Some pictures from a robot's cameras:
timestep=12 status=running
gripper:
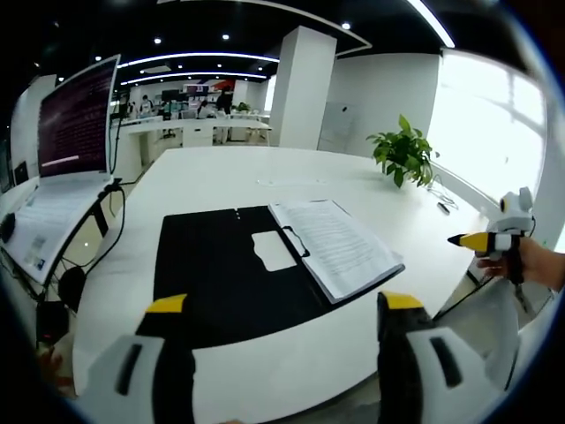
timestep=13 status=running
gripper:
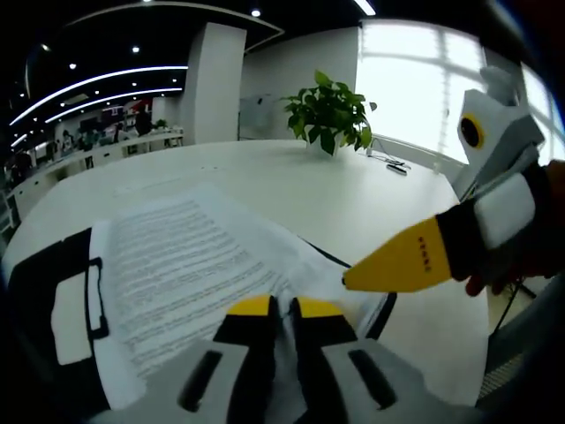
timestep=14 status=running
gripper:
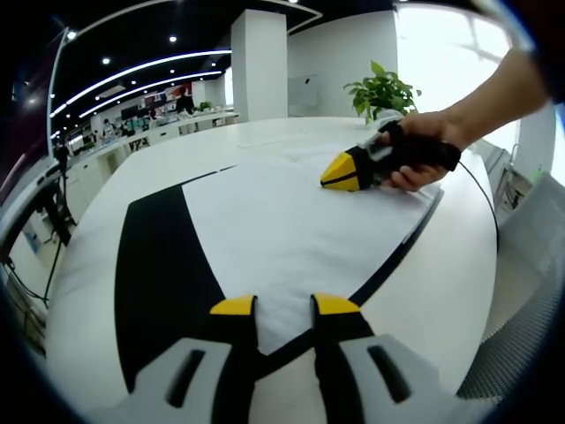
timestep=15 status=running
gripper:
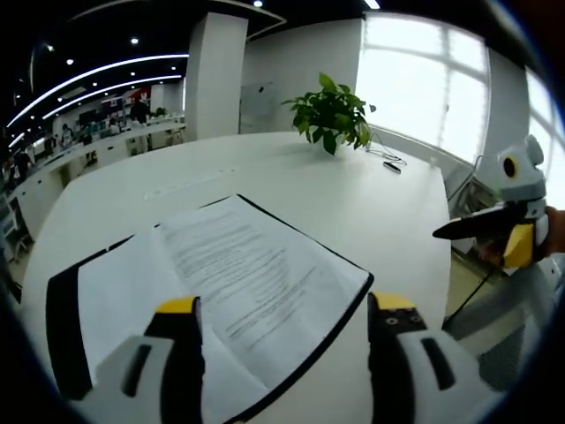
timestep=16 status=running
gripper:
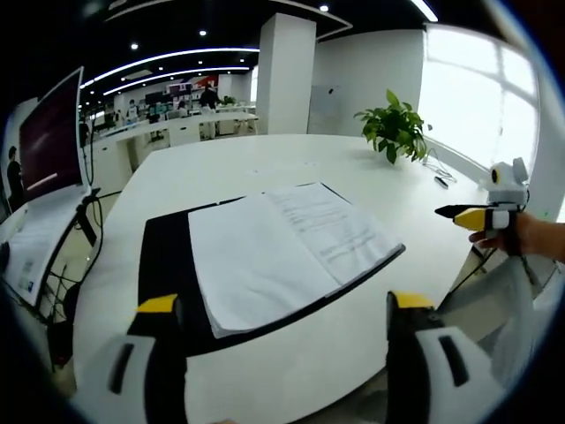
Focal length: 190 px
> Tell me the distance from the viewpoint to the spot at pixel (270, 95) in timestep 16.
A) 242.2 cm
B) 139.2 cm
A)
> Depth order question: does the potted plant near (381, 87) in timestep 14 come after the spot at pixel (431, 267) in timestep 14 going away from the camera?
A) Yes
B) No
A)
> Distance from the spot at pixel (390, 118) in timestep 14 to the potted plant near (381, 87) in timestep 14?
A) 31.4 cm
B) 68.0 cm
B)
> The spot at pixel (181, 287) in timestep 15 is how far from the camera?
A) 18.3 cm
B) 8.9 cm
A)
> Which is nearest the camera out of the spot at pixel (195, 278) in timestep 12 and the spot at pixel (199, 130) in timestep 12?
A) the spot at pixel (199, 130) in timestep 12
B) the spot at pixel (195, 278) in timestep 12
B)
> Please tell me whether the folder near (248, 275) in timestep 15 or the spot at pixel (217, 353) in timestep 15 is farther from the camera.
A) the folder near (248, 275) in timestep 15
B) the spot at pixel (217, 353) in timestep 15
A)
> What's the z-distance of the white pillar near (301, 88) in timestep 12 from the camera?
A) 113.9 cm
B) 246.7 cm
B)
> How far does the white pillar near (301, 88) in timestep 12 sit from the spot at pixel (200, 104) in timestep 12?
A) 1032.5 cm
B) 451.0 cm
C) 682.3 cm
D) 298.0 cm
D)
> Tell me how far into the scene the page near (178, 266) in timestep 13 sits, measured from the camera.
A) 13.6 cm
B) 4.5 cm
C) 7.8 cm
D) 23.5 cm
A)
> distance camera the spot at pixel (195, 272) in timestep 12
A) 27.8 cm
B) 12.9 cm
A)
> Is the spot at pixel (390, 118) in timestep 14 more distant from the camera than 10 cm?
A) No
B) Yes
B)
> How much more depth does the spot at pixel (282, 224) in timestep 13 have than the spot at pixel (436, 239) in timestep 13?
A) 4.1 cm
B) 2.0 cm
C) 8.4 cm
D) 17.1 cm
D)
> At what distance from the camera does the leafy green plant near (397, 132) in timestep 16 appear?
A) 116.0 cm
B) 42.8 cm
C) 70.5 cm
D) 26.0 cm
C)
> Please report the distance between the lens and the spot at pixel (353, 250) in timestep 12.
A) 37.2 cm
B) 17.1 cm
A)
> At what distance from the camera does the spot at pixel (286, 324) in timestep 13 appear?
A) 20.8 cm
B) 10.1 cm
B)
